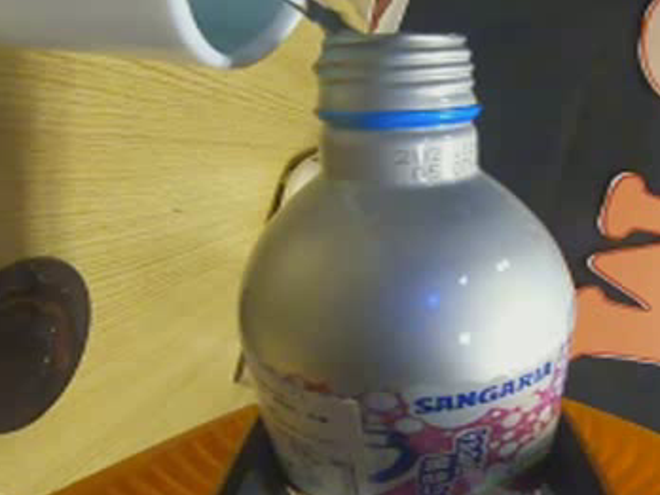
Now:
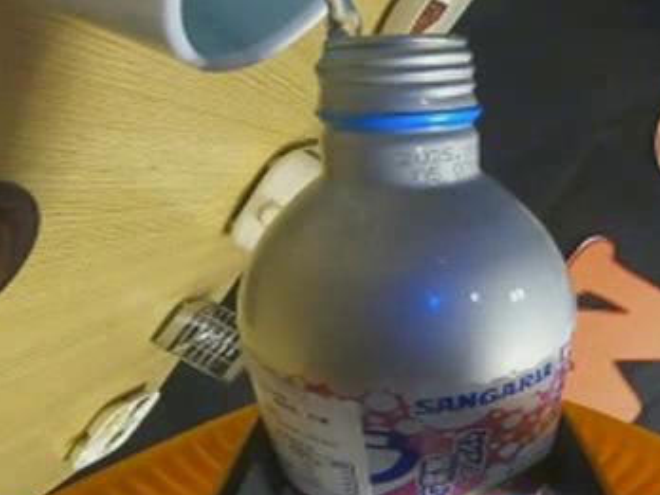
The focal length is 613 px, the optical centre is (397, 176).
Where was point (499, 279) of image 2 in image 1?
moved
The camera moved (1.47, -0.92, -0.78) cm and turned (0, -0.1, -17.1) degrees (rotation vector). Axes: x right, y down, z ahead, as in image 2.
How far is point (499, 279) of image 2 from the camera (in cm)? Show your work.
Match in image 1: it moved, so can't triangulate
Depth ~ 10.2 cm
